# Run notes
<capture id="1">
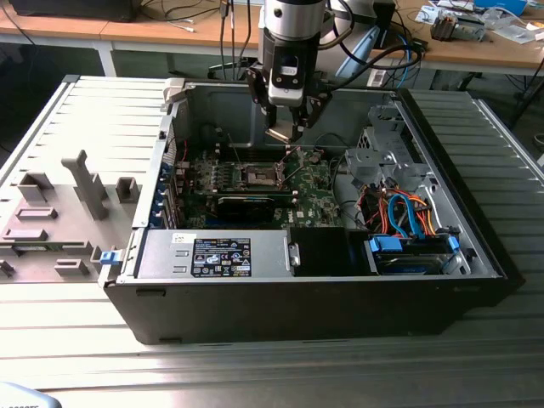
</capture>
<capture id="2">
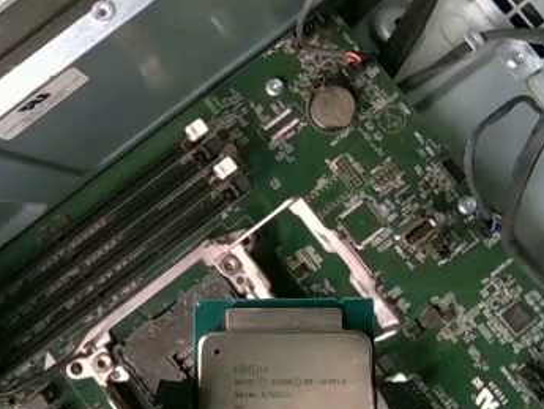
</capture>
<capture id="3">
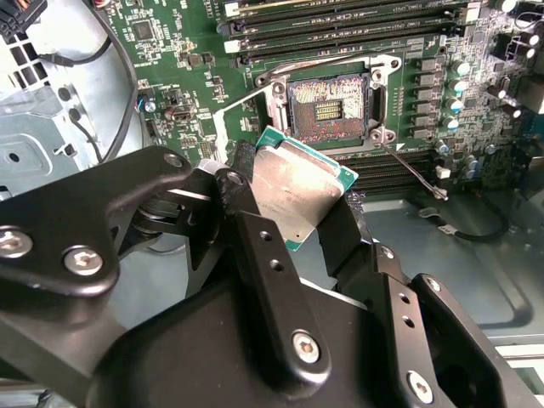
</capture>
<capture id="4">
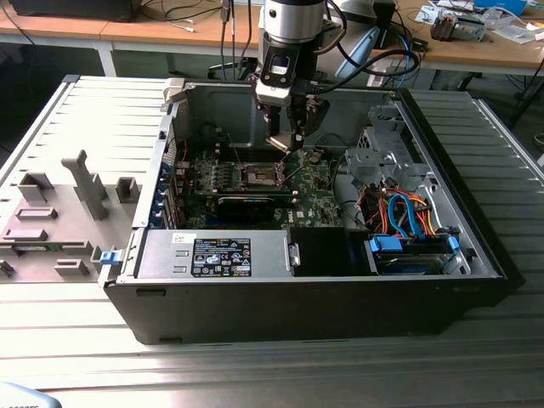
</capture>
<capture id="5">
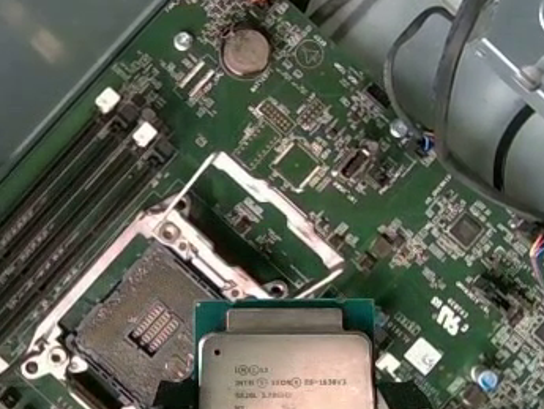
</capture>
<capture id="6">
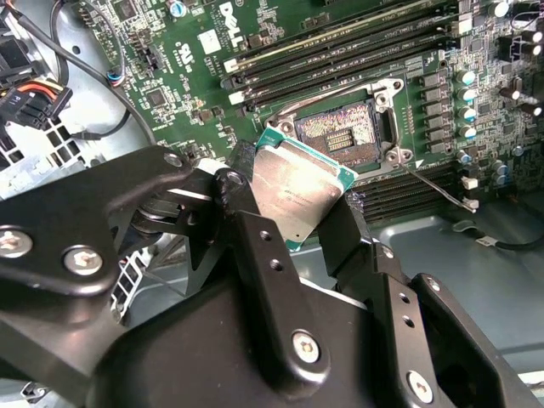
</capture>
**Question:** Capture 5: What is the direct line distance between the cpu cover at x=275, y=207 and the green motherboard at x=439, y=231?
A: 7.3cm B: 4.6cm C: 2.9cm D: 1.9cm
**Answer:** A: 7.3cm

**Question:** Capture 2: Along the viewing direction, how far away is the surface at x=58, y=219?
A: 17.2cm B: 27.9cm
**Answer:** B: 27.9cm

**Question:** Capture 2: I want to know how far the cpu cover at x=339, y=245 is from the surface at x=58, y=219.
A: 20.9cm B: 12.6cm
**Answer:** B: 12.6cm

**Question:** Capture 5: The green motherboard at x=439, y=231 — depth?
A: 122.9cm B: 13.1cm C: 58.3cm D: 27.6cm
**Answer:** D: 27.6cm

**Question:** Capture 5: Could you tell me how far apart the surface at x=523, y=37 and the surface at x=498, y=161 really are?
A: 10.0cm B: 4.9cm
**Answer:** A: 10.0cm

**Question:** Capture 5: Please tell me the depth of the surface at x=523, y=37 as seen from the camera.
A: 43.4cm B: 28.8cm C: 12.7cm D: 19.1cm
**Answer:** D: 19.1cm

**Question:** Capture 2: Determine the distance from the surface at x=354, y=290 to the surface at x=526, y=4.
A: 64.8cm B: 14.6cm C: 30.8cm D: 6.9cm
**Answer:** B: 14.6cm

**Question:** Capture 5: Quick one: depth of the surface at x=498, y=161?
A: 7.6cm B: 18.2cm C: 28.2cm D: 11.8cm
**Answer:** C: 28.2cm

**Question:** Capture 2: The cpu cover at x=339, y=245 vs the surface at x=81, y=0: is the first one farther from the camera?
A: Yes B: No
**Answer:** A: Yes

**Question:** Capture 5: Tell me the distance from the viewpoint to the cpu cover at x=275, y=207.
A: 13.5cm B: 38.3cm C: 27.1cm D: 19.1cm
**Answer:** C: 27.1cm

